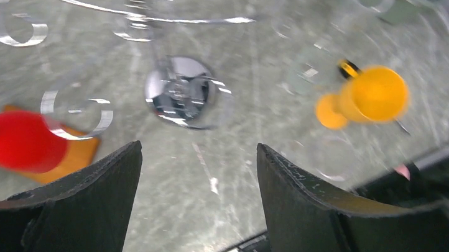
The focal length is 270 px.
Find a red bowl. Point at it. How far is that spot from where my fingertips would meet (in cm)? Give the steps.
Where the fingertips would meet: at (198, 148), depth ≈ 14.9 cm
Red bowl: at (26, 149), depth ≈ 31.7 cm
Forward = object depth - fingertip depth = 31.7 - 14.9 = 16.8 cm
Right of the fingertips ≈ -21.2 cm
Down from the fingertips ≈ 2.2 cm
Total distance = √(forward² + right² + down²) = √(16.8² + (-21.2)² + 2.2²) = 27.1 cm
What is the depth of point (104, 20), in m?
0.590
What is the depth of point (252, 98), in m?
0.562
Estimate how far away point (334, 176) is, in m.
0.539
